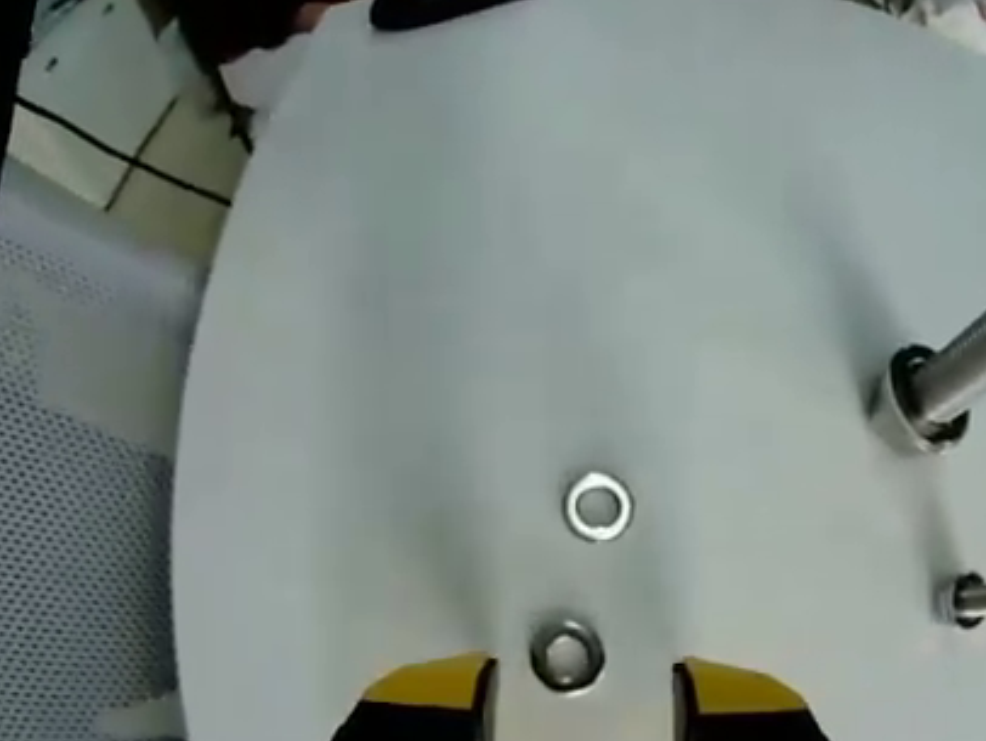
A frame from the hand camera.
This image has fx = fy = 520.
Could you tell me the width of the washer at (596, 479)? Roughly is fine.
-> 2 centimetres
